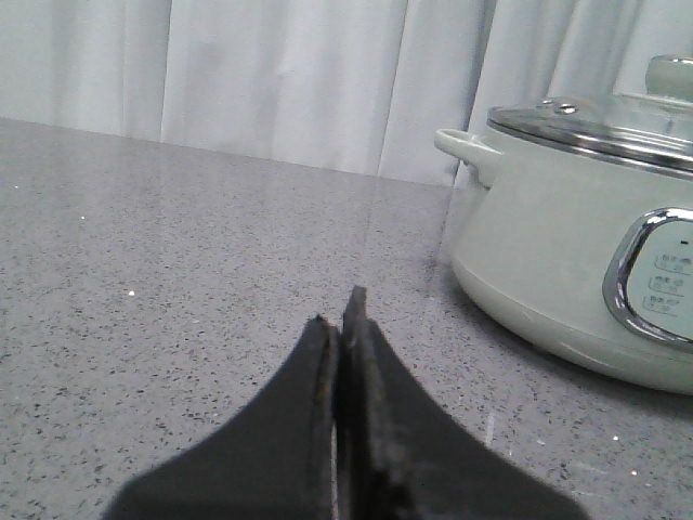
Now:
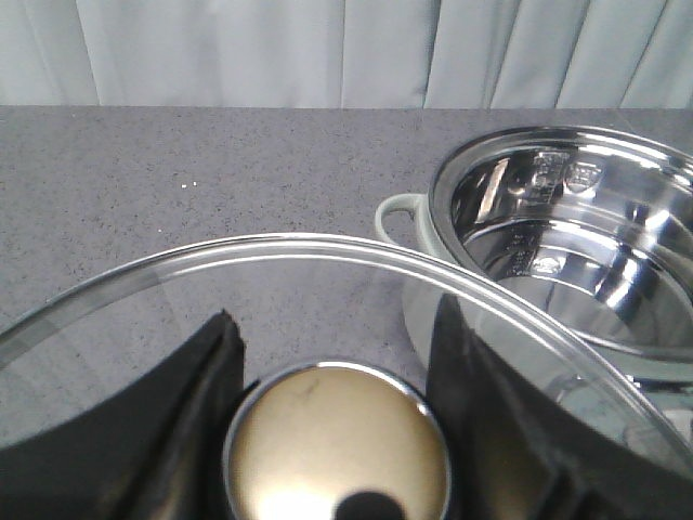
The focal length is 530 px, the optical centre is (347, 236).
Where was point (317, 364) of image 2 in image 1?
moved
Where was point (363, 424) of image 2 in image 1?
out of view
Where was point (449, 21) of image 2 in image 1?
[483, 108]
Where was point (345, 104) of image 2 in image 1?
[382, 175]
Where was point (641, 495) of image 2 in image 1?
on the gripper
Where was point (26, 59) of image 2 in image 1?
[110, 89]
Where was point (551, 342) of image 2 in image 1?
moved
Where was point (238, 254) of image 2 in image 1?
moved
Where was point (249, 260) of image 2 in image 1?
moved
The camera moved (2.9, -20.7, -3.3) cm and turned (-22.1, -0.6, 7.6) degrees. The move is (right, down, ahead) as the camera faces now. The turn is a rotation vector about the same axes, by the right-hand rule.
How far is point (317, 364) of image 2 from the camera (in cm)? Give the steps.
Same point in image 1: it moved, so can't triangulate
Depth by eye ≈ 10.5 cm
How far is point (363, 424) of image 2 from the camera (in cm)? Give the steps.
Same point in image 1: out of view, so can't triangulate
Depth by eye ≈ 9.7 cm
